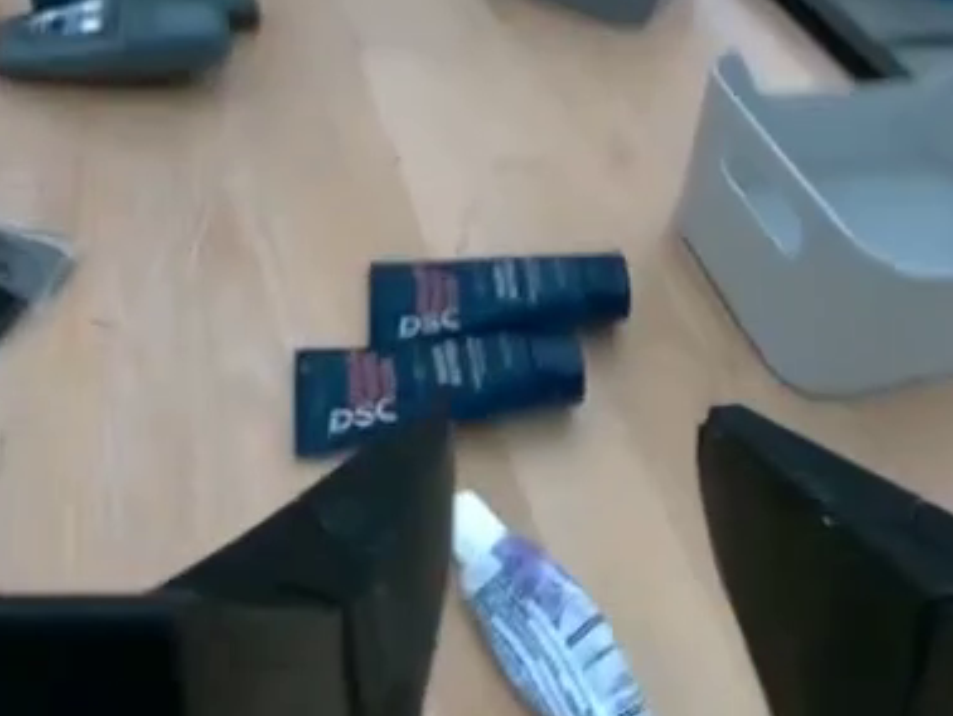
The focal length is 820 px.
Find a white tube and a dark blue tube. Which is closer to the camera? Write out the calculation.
White tube: pixel (545, 629), depth ~ 23.1 cm
Dark blue tube: pixel (482, 376), depth ~ 28.2 cm
Comparison: 23.1 < 28.2
Closer: white tube
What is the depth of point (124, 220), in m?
0.339
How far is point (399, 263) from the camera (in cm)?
33.3
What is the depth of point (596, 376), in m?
0.318
